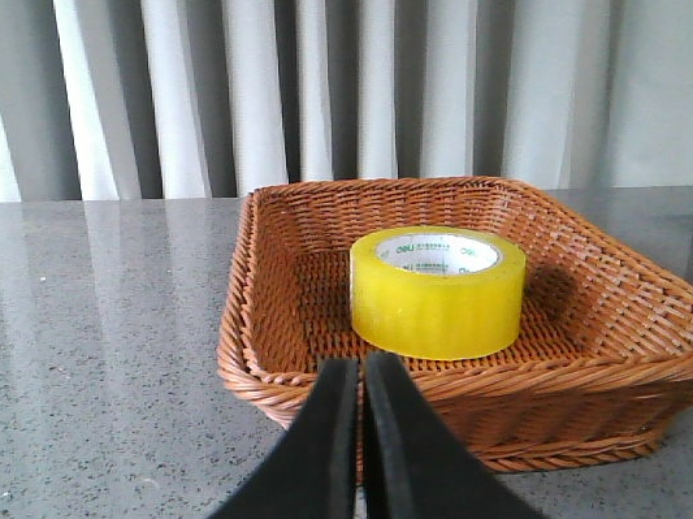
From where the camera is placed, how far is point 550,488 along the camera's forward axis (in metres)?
0.29

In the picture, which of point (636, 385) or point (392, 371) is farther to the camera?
point (636, 385)

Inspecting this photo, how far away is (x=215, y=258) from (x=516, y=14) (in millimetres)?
437

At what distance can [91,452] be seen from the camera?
1.052 ft

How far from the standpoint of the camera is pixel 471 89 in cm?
72.8

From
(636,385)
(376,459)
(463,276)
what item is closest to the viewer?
(376,459)

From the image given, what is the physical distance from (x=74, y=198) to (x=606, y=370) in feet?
2.32

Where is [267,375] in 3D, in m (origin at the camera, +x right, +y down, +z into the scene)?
(-0.031, 0.045, 0.250)

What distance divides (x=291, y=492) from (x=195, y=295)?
0.44 meters

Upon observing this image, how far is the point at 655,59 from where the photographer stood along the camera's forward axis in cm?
71.6

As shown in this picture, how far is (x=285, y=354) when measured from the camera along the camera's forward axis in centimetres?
34.8

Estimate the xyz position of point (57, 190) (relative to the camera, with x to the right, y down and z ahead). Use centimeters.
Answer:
(-34.5, -8.3, 78.0)

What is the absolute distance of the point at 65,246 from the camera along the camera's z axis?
614 millimetres

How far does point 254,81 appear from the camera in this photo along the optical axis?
2.392 ft

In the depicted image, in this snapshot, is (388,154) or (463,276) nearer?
(463,276)

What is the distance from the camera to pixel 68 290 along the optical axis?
0.51 metres

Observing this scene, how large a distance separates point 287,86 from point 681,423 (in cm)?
56.7

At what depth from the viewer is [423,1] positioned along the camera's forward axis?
0.71 meters

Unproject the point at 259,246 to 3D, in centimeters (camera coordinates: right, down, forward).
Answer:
(-5.9, -0.9, 43.6)

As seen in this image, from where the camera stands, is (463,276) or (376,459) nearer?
(376,459)

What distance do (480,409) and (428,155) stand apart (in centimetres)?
54.8

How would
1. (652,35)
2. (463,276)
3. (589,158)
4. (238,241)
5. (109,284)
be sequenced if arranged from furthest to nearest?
(589,158)
(652,35)
(109,284)
(238,241)
(463,276)

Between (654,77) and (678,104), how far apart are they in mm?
44
